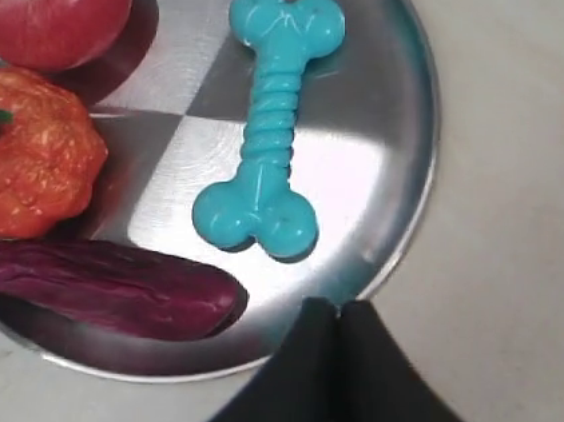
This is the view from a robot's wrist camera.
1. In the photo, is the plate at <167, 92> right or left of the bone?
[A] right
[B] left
[B]
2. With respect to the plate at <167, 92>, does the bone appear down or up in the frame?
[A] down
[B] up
[A]
